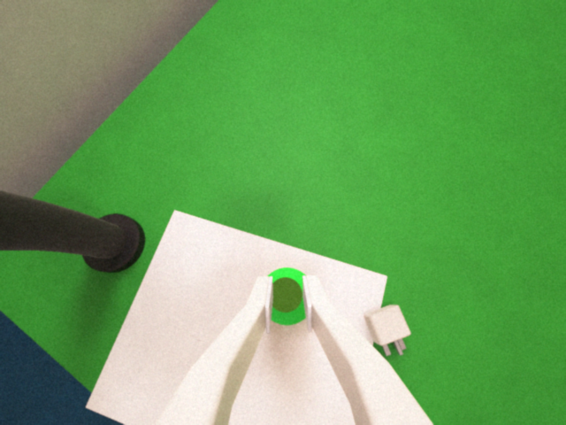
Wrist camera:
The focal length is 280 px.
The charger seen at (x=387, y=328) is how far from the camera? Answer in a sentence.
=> The z-distance from the camera to the charger seen at (x=387, y=328) is 0.359 metres.
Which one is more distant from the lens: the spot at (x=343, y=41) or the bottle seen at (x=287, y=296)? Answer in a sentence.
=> Out of the spot at (x=343, y=41) and the bottle seen at (x=287, y=296), the one further from the camera is the spot at (x=343, y=41).
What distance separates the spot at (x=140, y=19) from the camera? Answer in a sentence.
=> The spot at (x=140, y=19) appears at a camera distance of 0.535 metres.
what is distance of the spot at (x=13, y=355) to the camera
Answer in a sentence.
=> The z-distance from the camera to the spot at (x=13, y=355) is 1.256 metres.
